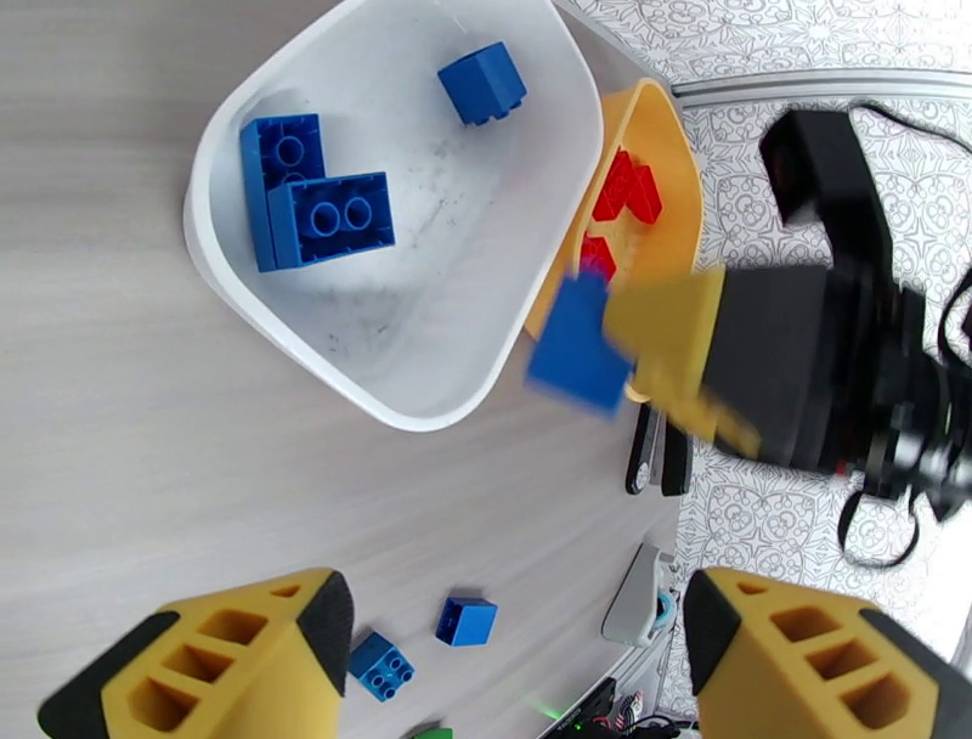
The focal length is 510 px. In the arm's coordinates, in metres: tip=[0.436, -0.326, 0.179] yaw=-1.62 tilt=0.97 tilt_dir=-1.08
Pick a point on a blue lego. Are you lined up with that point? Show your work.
Blue lego: at (484, 85)
Where the gripper would land if lowered vertically: (212, 459)
Offset right in the image ≈ 0.134 m
Offset up in the image ≈ 0.198 m
Image right, in the arm's axes = (cos(yaw), sin(yaw)) = (cos(-1.62), sin(-1.62)) = (-0.049, -0.999)
Image up, in the arm's axes = (-sin(yaw), cos(yaw)) = (0.999, -0.049)
Move = offset right · image right + offset up · image up = 0.134 · (-0.049, -0.999) + 0.198 · (0.999, -0.049) = (0.191, -0.144) m
Target = tip + move = (0.436, -0.326) + (0.191, -0.144) = (0.627, -0.470) m
Distance to move = √(0.191² + (-0.144)²) = 0.239 m
Lined up (within 0.02 m)? 0.239 ≥ 0.02, so no
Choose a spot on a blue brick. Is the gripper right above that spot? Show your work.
Blue brick: at (467, 619)
Where the gripper would land if lowered vertically: (212, 459)
Offset right in the image ≈ 0.148 m
Offset up in the image ≈ -0.133 m
Image right, in the arm's axes = (cos(yaw), sin(yaw)) = (cos(-1.62), sin(-1.62)) = (-0.049, -0.999)
Image up, in the arm's axes = (-sin(yaw), cos(yaw)) = (0.999, -0.049)
Move = offset right · image right + offset up · image up = 0.148 · (-0.049, -0.999) + (-0.133) · (0.999, -0.049) = (-0.140, -0.141) m
Target = tip + move = (0.436, -0.326) + (-0.140, -0.141) = (0.296, -0.467) m
Distance to move = √((-0.140)² + (-0.141)²) = 0.199 m
Lined up (within 0.02 m)? 0.199 ≥ 0.02, so no
